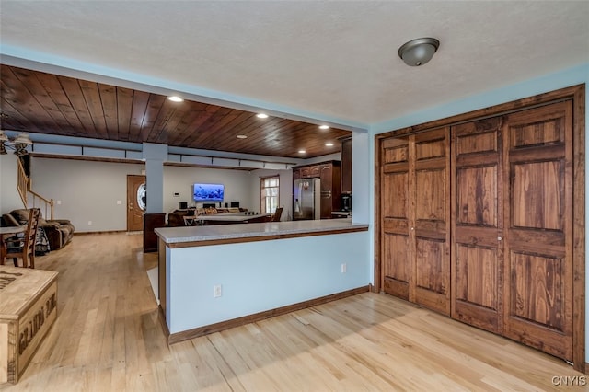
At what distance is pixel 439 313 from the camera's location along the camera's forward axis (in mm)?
2990

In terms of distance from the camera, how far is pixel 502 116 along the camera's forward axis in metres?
2.50

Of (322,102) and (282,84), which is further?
(322,102)

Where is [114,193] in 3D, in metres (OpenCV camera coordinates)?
(-5.95, -0.08, 9.23)

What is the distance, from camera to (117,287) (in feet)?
12.6

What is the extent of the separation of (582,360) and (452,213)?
55.0 inches

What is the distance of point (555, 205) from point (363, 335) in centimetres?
188

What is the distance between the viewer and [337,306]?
10.6 ft

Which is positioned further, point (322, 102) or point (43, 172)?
point (43, 172)

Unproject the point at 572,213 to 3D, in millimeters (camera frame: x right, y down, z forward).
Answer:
(2080, 127, 2086)

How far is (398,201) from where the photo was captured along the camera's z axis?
134 inches

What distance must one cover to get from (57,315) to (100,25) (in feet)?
9.56

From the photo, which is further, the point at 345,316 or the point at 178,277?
the point at 345,316

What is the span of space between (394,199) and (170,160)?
198 inches

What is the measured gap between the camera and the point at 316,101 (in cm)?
286

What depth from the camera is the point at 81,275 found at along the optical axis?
14.4ft

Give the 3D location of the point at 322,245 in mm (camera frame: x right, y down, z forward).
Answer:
(336, 589, 3342)

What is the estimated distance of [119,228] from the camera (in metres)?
9.33

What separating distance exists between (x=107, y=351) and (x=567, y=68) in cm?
420

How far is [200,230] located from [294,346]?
1.42 m

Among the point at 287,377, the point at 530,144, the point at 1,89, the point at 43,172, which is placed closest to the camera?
the point at 287,377

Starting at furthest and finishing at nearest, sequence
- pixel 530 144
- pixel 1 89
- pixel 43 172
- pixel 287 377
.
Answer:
pixel 43 172 → pixel 1 89 → pixel 530 144 → pixel 287 377

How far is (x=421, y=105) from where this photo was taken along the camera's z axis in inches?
116
